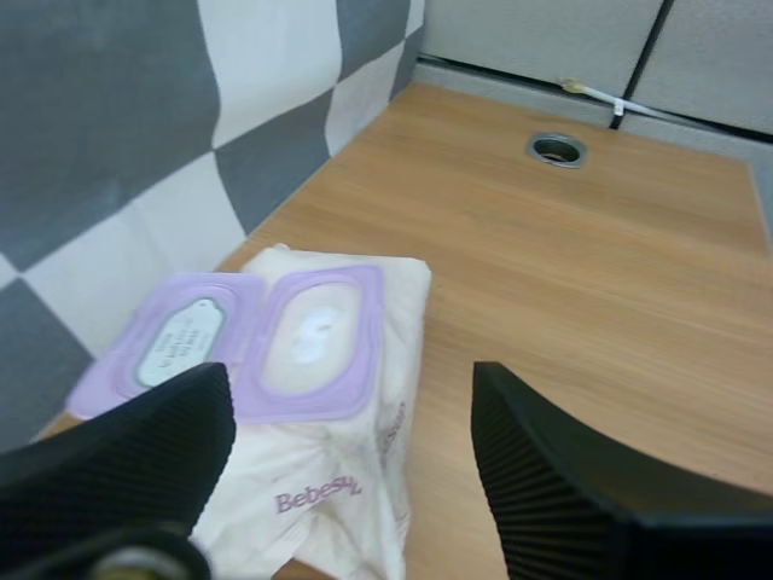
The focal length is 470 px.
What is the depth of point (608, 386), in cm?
32.8
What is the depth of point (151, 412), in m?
0.085
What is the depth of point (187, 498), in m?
0.097
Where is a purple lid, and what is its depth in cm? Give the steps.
Position in the image: (261, 398)
Edges: (253, 343), (381, 343)
Apparent size = 381 - 253 = 128 px
Real size: about 6.4 cm
Depth = focal length * real size / apparent size = 470 * 6.4 / 128 = 23.5 cm
